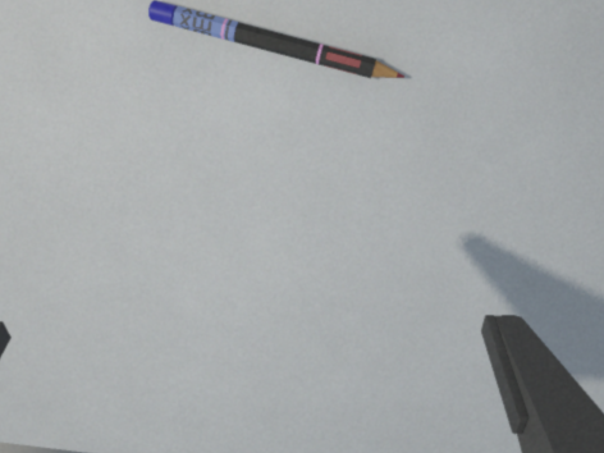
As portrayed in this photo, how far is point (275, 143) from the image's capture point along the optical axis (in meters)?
0.295

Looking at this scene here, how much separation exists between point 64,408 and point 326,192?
23.6cm

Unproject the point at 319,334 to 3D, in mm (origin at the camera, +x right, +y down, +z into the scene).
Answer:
(10, 64, 338)

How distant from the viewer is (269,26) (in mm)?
273

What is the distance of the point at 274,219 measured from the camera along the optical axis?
0.312m

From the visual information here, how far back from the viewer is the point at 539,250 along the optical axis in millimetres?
301

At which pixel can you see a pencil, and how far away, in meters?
(269, 41), 0.266 meters

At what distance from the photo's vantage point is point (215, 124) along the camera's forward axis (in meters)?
0.295

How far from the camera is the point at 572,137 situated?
0.277 m

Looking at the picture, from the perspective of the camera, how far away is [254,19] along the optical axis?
0.893 feet

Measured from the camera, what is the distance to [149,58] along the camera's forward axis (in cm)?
28.5

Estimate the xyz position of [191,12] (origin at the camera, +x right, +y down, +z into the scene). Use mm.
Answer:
(-53, -103, 268)
